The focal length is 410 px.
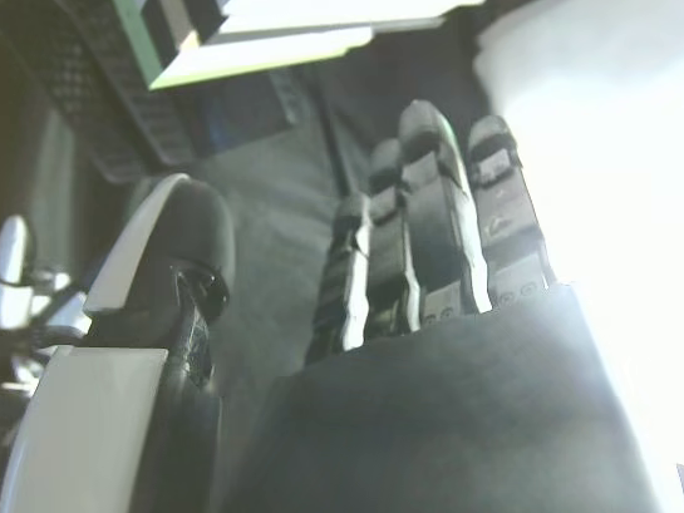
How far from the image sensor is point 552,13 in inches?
26.72

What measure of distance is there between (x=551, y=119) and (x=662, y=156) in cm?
18.5

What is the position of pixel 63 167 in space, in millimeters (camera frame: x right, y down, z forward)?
(-442, -141, 677)

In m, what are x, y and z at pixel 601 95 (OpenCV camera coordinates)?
(0.419, -0.260, 0.660)

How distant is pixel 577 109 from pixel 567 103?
20 millimetres

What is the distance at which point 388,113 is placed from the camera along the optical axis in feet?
3.026

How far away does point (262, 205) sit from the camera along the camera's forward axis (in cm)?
83.9

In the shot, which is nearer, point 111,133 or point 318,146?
point 111,133

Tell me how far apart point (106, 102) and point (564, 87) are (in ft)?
2.332

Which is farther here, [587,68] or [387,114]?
[387,114]

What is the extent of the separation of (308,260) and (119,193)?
0.374 m

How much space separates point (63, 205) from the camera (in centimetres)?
68.5

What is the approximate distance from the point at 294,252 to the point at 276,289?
0.283 feet

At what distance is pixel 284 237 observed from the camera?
0.873m

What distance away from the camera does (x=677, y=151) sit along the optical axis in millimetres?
609

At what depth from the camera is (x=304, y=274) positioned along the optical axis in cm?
91.0

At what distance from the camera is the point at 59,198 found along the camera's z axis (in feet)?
2.234

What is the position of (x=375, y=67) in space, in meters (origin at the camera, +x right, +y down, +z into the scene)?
(0.073, -0.404, 0.898)

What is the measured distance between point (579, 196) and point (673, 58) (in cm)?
24.1

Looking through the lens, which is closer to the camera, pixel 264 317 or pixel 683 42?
pixel 683 42

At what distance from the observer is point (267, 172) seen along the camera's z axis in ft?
2.742
